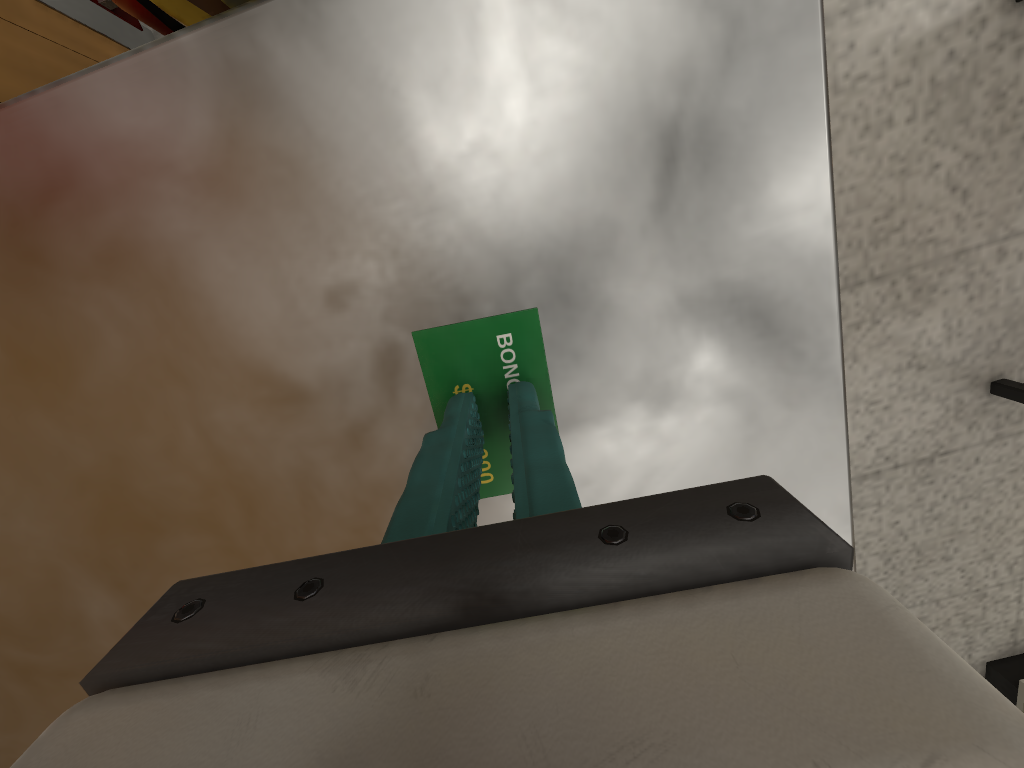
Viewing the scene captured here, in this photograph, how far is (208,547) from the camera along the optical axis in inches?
8.12

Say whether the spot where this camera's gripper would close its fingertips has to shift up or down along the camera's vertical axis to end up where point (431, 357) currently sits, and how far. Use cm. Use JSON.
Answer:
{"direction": "up", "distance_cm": 2.4}

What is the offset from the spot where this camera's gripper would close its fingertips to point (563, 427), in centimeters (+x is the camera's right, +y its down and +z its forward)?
(3.1, 0.7, 0.4)

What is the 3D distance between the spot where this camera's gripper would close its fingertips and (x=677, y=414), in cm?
8.4

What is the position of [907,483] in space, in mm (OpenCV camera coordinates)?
(1222, 308, 1269)

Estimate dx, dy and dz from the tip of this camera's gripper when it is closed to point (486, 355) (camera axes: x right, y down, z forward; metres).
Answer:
(-0.004, -0.025, -0.009)

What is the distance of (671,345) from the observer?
17.8 centimetres

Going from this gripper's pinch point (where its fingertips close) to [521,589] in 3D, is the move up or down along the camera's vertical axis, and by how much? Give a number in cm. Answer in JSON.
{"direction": "down", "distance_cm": 1.7}

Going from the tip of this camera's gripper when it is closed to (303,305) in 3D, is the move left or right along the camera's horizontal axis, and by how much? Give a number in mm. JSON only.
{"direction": "left", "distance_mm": 78}

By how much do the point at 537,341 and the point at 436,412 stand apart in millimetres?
55

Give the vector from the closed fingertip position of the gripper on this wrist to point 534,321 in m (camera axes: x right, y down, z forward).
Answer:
(0.017, -0.039, -0.013)

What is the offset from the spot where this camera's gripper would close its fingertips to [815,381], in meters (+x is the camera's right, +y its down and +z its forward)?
(0.144, -0.014, 0.000)

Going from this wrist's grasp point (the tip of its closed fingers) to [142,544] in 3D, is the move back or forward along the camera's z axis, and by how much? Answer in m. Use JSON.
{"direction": "forward", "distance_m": 0.019}

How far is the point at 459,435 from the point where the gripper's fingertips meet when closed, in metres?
0.047

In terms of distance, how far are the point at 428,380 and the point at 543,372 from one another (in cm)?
5.0

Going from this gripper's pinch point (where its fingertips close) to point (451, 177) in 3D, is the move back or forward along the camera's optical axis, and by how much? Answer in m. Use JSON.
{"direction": "back", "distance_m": 0.030}

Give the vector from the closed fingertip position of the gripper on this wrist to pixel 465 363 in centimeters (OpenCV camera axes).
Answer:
(-1.3, -2.1, -0.8)

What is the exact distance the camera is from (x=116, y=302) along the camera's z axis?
0.167 meters

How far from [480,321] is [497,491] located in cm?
8.3

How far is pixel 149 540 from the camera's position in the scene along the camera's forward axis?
0.669ft
